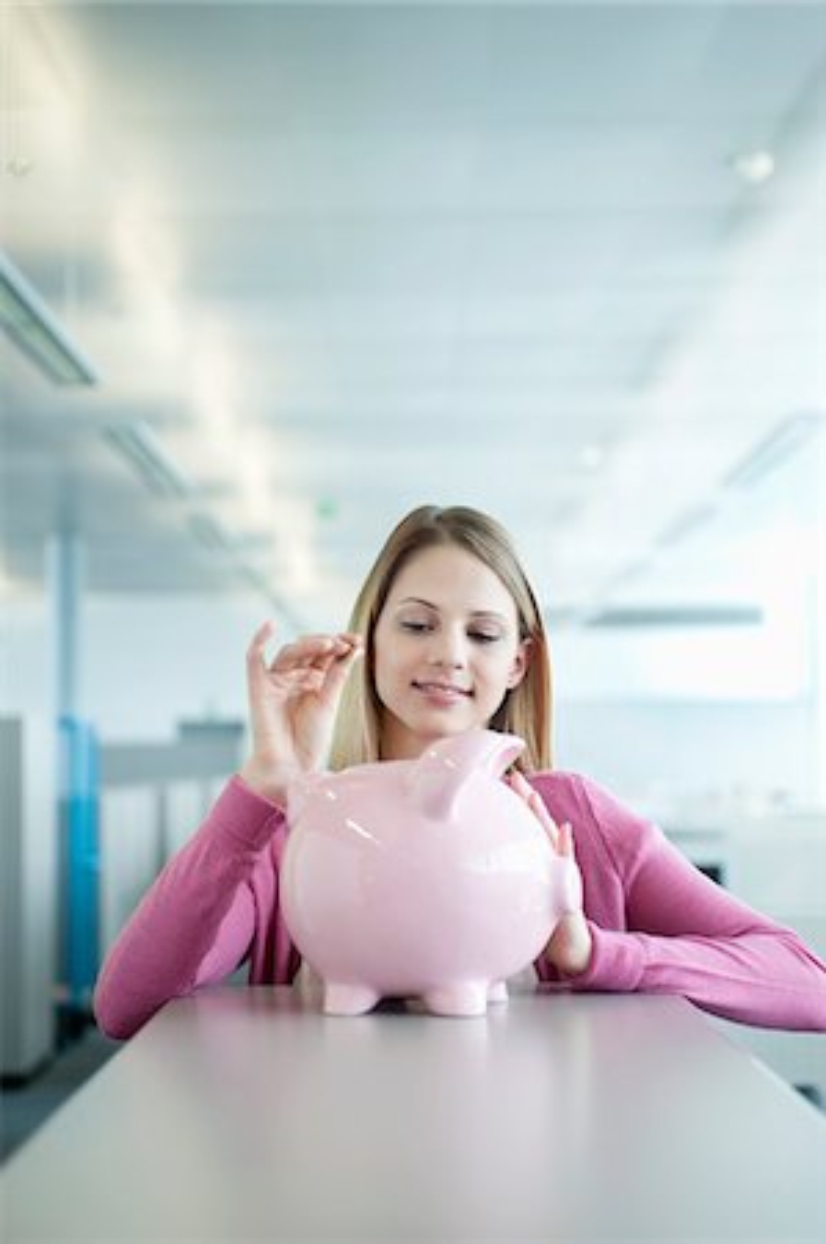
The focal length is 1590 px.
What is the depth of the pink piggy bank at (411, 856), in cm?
124.4
